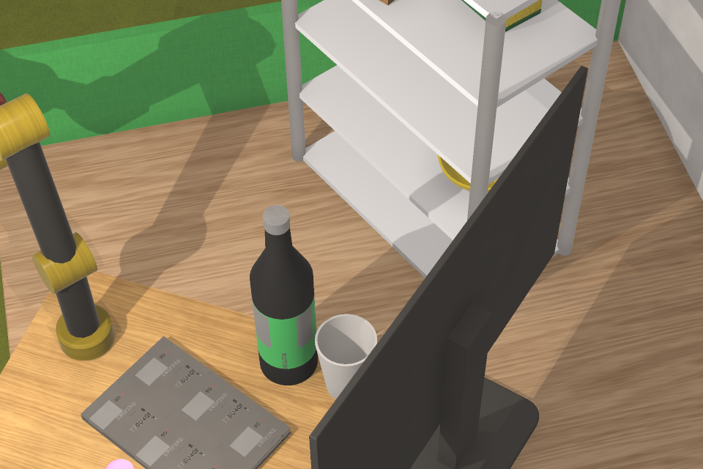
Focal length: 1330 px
**Question:** Please tell me the depth of the bottle at [283, 304] as seen from the camera. (Unit: m) Just the number.
**Answer:** 1.56

**Question:** Please tell me the depth of the book at [183, 415] as seen from the camera. (Unit: m) Just the number.
**Answer:** 1.67

**Question:** Please tell me the depth of the surface at [309, 325] as seen from the camera. (Unit: m) Just the number.
**Answer:** 1.63

